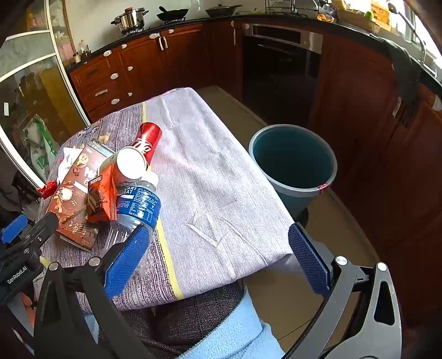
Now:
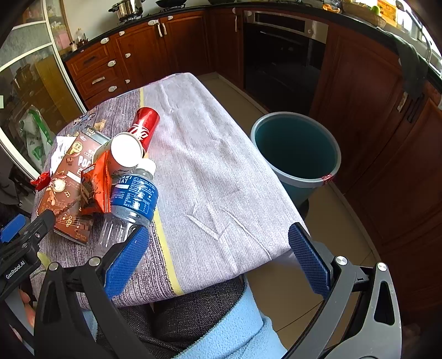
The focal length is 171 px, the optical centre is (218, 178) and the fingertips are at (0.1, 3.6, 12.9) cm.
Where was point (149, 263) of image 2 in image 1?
[152, 269]
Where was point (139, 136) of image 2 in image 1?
[142, 150]
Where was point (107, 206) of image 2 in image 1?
[113, 214]
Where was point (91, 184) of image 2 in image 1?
[98, 194]
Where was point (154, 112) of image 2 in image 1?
[156, 127]
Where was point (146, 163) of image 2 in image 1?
[149, 175]
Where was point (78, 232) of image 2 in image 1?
[84, 239]
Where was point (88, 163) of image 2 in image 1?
[94, 174]
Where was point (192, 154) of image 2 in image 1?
[192, 167]
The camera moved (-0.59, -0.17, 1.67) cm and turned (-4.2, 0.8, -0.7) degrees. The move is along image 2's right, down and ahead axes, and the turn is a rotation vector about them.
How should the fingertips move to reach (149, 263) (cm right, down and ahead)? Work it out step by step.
Match in image 1: (152, 269)
Lens distortion: too large to triangulate
Depth by eye ≈ 19.4 cm
Right of the camera ≈ -9.2 cm
Down from the camera ≈ 11.4 cm
Offset = (right, down, depth) − fingertips = (-9.2, 11.4, 19.4) − (0.1, 3.6, 12.9) = (-9.3, 7.8, 6.5) cm
Between the fingers? no
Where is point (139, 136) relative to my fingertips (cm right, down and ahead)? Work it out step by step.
Match in image 1: (142, 150)
Lens distortion: too large to triangulate
Depth by eye ≈ 26.3 cm
Right of the camera ≈ -13.5 cm
Down from the camera ≈ -7.1 cm
Offset = (right, down, depth) − fingertips = (-13.5, -7.1, 26.3) − (0.1, 3.6, 12.9) = (-13.6, -10.7, 13.4) cm
Between the fingers? no
